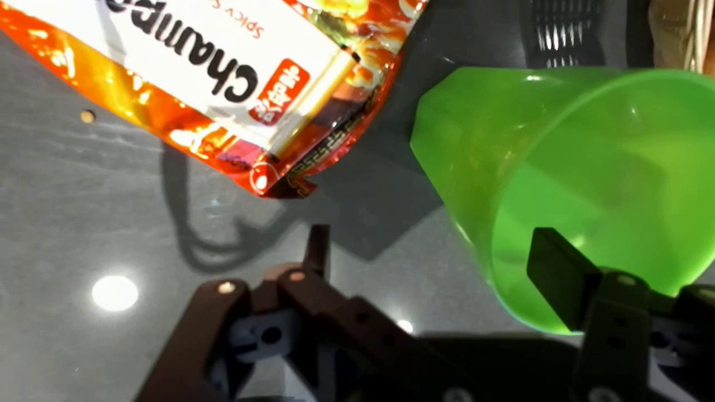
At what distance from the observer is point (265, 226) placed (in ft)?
0.744

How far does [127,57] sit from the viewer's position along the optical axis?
0.488ft

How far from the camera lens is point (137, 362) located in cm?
24.6

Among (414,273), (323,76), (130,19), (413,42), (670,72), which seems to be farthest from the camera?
(414,273)

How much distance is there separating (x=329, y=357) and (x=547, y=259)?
93mm

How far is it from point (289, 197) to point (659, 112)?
0.152 meters

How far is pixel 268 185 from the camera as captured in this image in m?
0.188

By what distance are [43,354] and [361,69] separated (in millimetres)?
238

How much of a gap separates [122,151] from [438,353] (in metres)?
0.183

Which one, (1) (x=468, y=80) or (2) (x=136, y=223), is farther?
(2) (x=136, y=223)

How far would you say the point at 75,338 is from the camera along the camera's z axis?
9.15 inches

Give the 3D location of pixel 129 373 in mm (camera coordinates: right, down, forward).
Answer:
(-139, 104, 248)

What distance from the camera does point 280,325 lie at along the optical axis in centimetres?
11.2

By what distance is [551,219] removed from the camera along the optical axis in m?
0.181

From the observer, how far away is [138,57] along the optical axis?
0.149 m

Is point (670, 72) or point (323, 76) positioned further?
point (323, 76)

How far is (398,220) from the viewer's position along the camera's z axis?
241mm

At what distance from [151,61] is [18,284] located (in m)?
0.154

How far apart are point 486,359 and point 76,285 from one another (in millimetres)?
224

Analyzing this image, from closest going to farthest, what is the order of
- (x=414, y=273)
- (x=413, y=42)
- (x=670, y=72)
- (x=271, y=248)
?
1. (x=670, y=72)
2. (x=413, y=42)
3. (x=271, y=248)
4. (x=414, y=273)

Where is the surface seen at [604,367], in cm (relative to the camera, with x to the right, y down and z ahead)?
(4.6, 3.1, 7.6)

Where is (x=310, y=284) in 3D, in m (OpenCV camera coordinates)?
(-0.013, 0.023, 0.113)

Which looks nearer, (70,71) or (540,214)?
(70,71)
